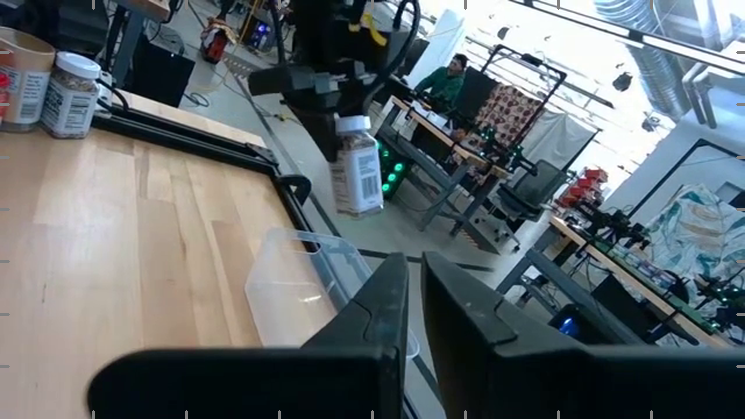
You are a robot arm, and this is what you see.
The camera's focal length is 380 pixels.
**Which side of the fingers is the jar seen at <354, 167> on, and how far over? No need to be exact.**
Left 1 inch.

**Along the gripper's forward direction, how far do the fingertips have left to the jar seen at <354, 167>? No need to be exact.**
11 inches.

